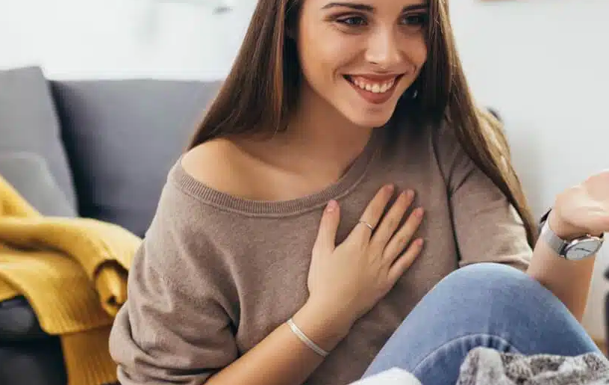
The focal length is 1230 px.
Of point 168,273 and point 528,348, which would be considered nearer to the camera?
point 528,348

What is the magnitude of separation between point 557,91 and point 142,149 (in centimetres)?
133

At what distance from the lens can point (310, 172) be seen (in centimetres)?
135

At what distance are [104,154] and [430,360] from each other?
200cm

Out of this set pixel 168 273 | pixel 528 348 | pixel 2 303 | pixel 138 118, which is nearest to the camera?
pixel 528 348

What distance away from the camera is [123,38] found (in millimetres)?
3458

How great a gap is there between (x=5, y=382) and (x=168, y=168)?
107cm

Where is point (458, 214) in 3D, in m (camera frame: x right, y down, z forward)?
(0.17, 0.03, 1.36)

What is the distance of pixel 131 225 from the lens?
113 inches

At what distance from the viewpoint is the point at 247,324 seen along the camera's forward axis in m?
1.28

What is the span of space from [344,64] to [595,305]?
2.52 meters

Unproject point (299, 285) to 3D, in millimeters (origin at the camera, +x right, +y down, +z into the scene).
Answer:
(-4, 97, 1282)

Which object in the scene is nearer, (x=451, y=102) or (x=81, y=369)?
(x=451, y=102)

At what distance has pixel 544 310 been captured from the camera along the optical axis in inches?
39.2

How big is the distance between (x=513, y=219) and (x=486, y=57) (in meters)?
2.47

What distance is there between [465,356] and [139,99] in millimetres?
2133

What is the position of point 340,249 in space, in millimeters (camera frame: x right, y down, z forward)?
(37, 57, 1250)

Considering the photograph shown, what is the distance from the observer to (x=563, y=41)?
3.60 m

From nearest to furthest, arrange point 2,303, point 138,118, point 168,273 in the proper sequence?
point 168,273, point 2,303, point 138,118

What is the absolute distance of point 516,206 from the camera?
138 cm

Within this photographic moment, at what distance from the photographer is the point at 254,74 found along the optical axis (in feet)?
4.28

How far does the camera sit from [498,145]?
1401 millimetres

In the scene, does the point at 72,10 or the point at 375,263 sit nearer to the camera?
the point at 375,263
